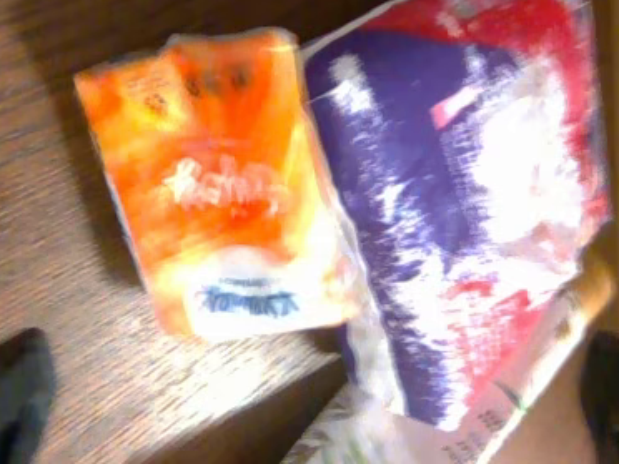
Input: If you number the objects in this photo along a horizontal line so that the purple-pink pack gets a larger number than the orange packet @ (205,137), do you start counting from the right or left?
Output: left
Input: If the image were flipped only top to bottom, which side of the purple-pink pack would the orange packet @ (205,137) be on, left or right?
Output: left
